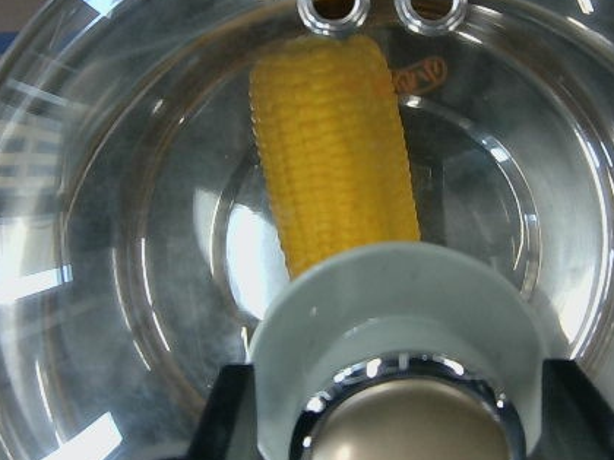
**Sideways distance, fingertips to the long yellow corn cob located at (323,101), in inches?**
0.8in left, roughly.

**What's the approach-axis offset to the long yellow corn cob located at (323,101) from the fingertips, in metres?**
0.066m forward.

